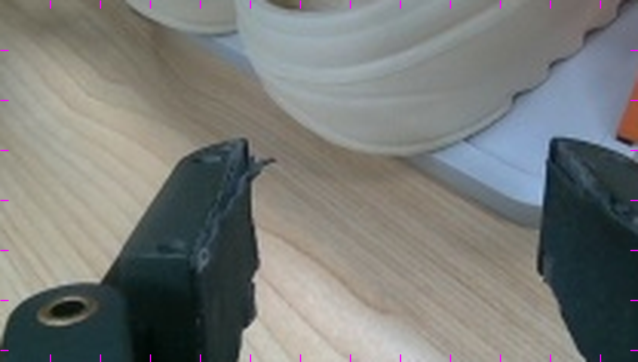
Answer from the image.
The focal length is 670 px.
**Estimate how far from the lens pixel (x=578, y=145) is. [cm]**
Roughly 10.0 cm.

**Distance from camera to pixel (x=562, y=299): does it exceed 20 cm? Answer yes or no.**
No.

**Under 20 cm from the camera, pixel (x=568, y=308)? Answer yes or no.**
Yes.

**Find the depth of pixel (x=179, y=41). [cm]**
Roughly 28.2 cm.

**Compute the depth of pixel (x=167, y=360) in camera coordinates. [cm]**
Roughly 7.4 cm.

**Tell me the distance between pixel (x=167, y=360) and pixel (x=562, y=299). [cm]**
Roughly 5.6 cm.

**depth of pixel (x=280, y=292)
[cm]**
Roughly 20.1 cm.

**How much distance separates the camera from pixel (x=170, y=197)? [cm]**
Roughly 8.4 cm.

